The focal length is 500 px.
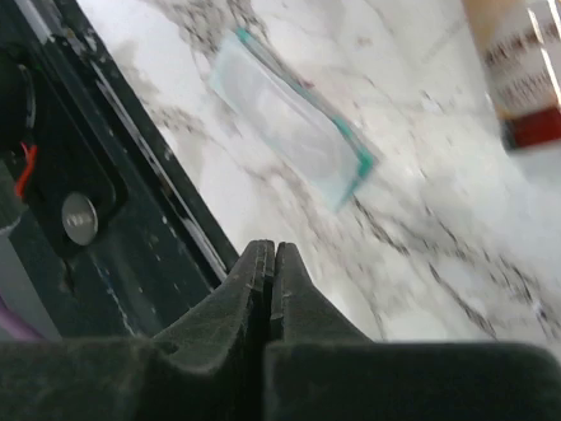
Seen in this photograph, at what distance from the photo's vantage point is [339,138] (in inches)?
8.18

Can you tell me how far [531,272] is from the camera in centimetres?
17.7

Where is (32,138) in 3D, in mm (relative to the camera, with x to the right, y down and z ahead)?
(-148, -44, 299)

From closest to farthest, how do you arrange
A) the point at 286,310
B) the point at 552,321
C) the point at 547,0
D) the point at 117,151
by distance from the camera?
the point at 286,310 < the point at 547,0 < the point at 552,321 < the point at 117,151

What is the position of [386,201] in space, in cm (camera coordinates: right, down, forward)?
(4.3, -0.4, 20.1)

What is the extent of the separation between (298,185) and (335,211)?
21 millimetres

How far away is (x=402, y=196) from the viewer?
197 mm

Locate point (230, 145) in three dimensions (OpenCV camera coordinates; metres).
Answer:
(-0.023, -0.031, 0.238)

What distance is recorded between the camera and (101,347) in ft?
0.110

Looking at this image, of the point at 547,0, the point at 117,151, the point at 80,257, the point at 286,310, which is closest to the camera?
the point at 286,310

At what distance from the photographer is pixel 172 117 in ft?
0.832

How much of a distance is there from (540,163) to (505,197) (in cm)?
1.7

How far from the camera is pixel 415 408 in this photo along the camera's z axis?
30 mm

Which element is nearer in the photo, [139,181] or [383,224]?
[383,224]

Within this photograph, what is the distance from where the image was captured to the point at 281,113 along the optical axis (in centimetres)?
22.0

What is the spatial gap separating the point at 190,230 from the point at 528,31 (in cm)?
19.1

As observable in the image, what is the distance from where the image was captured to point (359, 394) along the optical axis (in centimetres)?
3.1

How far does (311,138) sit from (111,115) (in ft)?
0.443

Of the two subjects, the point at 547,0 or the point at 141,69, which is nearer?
the point at 547,0

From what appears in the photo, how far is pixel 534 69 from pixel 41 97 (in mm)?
267

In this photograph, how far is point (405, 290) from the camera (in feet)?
0.667

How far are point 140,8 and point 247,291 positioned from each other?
0.205 m
